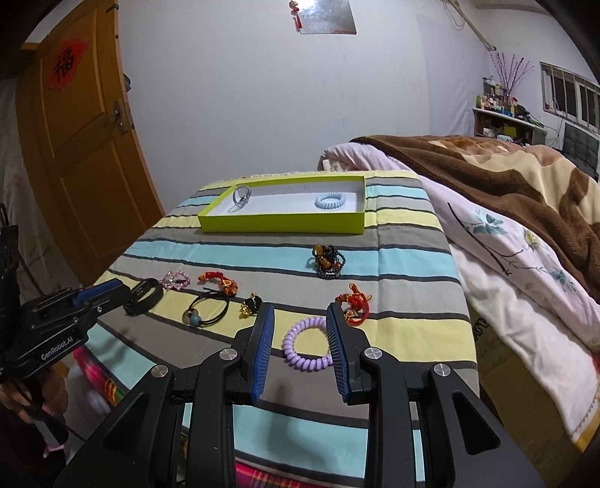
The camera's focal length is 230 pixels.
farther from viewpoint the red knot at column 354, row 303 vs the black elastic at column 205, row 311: The black elastic.
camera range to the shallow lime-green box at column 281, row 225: 0.338 m.
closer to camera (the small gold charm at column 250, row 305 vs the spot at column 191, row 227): The small gold charm at column 250, row 305.
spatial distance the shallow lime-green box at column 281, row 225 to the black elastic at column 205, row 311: 0.164 m.
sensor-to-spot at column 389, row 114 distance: 1.356 m.
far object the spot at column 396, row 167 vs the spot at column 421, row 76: The spot at column 421, row 76.
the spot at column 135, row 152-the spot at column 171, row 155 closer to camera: The spot at column 135, row 152.
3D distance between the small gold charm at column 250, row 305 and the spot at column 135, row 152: 1.095 m.
